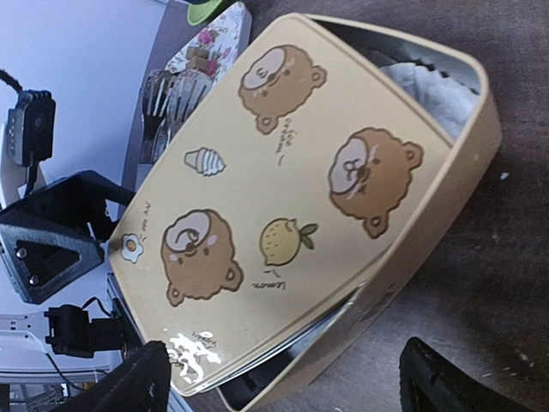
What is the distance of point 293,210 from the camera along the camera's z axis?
11.4 centimetres

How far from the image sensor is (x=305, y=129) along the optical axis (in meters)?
0.114

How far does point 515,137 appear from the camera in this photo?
0.090 meters

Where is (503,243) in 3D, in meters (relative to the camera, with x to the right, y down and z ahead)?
(0.090, 0.016, 0.092)

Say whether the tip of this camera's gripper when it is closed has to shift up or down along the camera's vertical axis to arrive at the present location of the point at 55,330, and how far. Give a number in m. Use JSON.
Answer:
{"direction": "down", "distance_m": 0.154}

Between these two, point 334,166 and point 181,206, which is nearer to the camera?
point 334,166

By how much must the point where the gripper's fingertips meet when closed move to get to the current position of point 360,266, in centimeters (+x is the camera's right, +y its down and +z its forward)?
(2.8, -3.2, 0.8)

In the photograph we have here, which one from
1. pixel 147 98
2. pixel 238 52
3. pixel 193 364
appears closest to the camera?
pixel 193 364

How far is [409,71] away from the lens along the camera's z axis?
11.1 centimetres

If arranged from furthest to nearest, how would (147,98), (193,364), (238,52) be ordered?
(147,98) > (238,52) > (193,364)

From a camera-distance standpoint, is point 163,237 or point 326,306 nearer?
point 326,306

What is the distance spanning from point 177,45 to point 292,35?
0.394 m

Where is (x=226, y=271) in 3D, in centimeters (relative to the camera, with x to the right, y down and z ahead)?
(-2.4, 3.1, 12.8)

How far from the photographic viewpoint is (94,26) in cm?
50.7

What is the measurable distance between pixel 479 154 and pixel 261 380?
14.9cm

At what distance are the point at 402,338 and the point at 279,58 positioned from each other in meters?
0.142

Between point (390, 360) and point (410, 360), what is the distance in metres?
0.046

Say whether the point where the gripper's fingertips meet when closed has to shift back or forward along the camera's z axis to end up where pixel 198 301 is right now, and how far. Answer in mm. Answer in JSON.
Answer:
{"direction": "forward", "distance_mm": 43}

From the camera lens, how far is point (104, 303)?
2.006 ft

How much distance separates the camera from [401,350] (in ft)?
0.388

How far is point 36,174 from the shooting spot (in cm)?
17.2

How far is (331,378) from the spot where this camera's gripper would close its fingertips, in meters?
0.075

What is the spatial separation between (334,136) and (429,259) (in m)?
0.068

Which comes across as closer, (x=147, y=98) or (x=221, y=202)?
(x=221, y=202)

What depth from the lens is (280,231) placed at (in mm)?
117

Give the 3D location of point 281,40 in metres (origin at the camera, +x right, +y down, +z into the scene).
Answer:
(0.001, -0.076, 0.122)

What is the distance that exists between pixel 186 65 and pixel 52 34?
49.3cm
